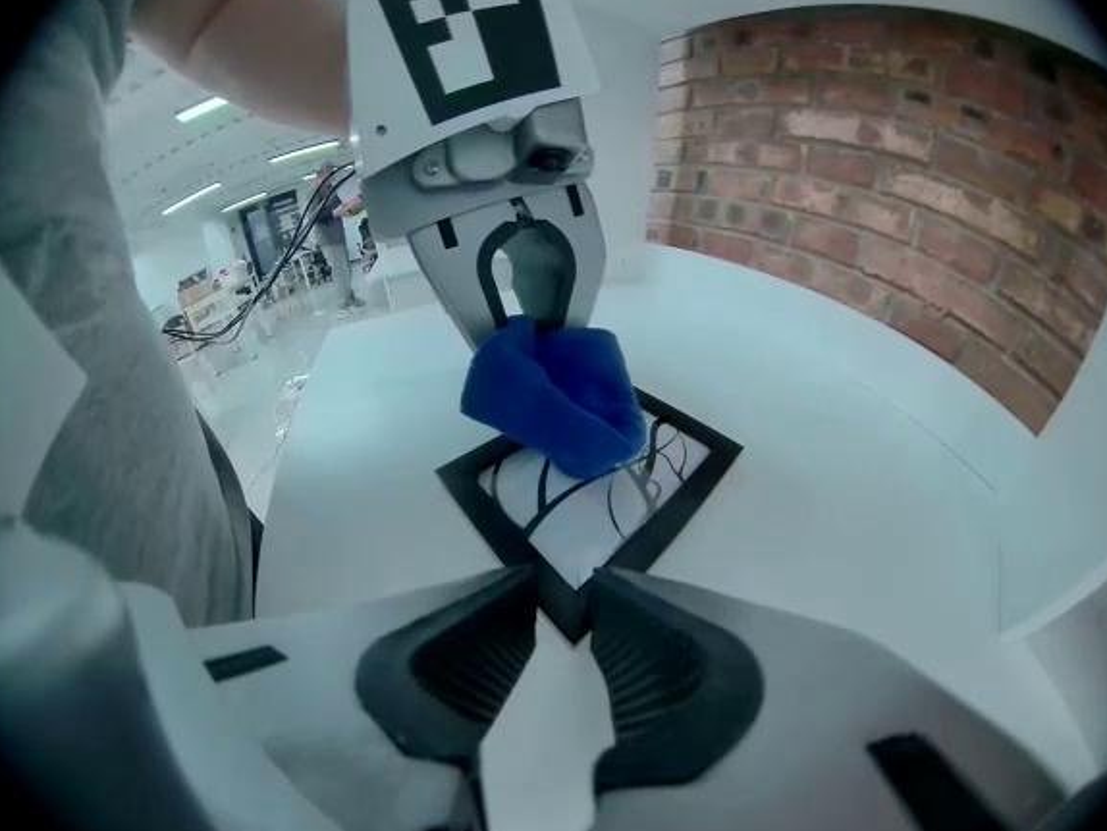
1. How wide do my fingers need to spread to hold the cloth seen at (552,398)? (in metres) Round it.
I'd put it at 0.09 metres.
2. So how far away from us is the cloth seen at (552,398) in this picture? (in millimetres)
It's roughly 117 millimetres from the lens.
